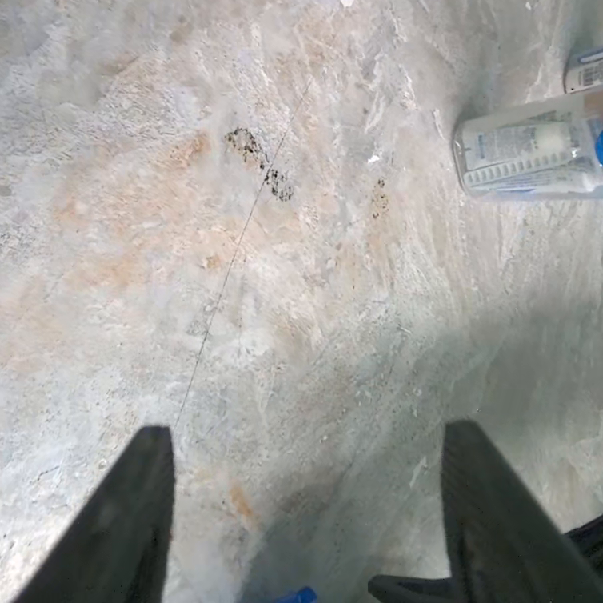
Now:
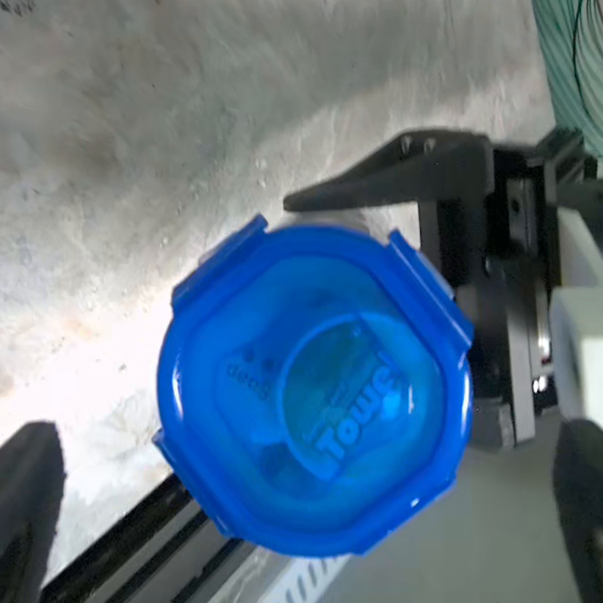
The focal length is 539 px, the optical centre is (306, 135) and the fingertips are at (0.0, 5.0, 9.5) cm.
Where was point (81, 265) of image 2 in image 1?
[257, 434]
